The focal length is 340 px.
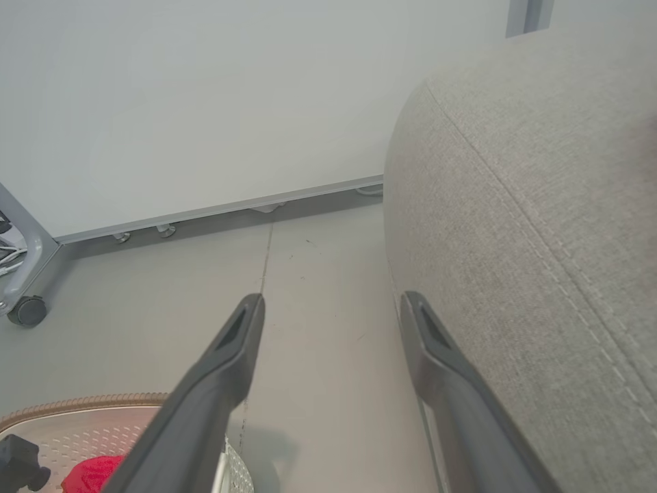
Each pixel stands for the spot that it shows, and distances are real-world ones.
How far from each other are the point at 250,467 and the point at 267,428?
0.049 meters

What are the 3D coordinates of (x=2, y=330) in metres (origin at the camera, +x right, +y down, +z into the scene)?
(-0.680, 0.173, 0.665)

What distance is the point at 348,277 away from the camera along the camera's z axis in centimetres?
61.4

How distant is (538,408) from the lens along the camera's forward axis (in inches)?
4.66

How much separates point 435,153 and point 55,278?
34.79 inches

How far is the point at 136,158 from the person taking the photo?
635 mm

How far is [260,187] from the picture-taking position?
69.4 cm

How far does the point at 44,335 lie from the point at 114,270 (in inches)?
7.22

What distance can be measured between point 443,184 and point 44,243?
856mm

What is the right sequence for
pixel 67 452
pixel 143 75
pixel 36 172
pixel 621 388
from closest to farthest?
pixel 621 388, pixel 67 452, pixel 143 75, pixel 36 172

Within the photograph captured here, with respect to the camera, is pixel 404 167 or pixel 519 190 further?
pixel 404 167

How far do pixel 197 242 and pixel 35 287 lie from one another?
38.1 cm

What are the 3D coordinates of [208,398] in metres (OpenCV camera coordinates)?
(-0.026, 0.033, 0.069)

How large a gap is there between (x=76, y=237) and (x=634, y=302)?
3.021 ft

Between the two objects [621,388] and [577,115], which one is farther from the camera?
[577,115]

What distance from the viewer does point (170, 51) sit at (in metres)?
0.531

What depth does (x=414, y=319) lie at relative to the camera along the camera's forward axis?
9.1 cm

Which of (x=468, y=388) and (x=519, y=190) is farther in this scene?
(x=519, y=190)

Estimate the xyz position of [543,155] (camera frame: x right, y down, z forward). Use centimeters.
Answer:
(10.6, -4.5, 16.8)

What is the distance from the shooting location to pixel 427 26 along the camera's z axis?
21.15 inches

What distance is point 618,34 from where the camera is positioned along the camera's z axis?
22.8 centimetres

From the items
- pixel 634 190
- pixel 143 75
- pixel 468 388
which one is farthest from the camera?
pixel 143 75

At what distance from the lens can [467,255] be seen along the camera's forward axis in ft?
0.587
